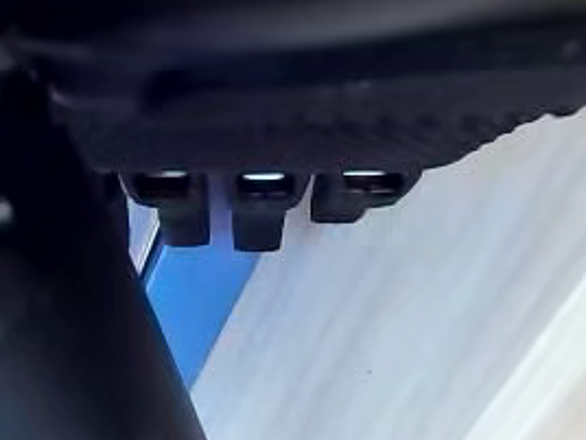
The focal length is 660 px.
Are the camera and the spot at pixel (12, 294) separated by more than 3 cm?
Yes
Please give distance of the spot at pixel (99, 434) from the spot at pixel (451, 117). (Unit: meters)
0.045 m
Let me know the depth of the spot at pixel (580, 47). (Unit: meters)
0.060 m
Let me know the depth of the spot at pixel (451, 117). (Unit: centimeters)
6.9 cm
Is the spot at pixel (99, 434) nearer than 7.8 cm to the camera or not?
Yes
